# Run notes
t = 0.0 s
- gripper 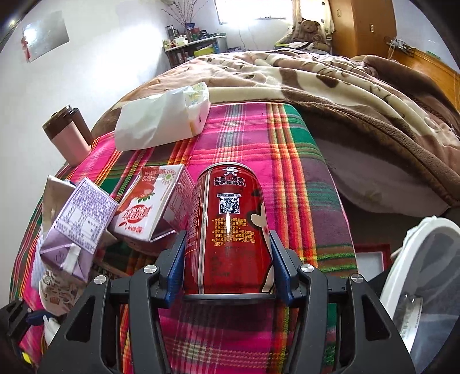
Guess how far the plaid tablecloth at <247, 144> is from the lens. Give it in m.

0.20 metres

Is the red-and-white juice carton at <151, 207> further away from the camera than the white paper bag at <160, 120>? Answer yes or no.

No

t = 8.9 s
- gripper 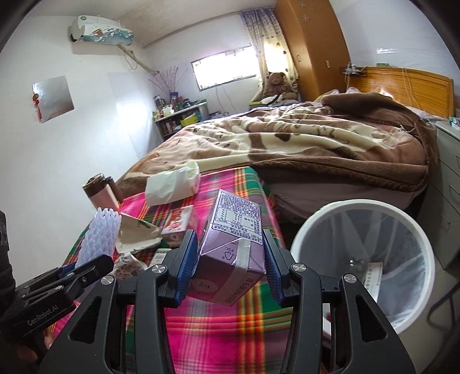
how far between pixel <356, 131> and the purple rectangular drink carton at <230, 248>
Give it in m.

0.83 metres

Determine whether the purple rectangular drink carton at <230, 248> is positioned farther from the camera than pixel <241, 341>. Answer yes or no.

No

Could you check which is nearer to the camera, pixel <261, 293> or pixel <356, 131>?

Pixel <261, 293>

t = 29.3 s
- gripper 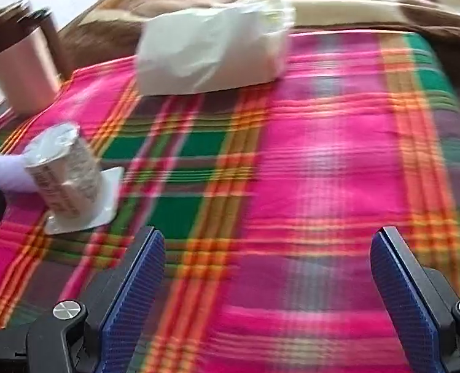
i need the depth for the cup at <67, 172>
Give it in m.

0.24 metres

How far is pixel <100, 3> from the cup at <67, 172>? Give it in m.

0.69 metres

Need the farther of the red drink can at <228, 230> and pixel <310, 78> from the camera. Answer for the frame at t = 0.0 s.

Pixel <310, 78>

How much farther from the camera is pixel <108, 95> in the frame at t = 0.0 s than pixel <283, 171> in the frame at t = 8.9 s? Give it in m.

0.61 metres

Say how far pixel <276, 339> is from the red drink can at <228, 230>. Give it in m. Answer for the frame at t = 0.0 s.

0.08 metres

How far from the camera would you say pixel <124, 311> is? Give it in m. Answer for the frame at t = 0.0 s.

0.10 metres

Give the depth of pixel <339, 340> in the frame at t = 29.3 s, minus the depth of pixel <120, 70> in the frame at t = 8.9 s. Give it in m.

-1.38 metres

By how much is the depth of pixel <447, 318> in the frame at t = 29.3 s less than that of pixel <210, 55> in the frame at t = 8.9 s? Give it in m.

2.02 metres

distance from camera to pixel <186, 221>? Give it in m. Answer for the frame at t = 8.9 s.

0.30 metres

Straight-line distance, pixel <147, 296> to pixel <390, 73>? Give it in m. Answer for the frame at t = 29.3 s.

0.29 metres

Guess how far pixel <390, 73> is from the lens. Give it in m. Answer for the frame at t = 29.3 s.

0.30 metres

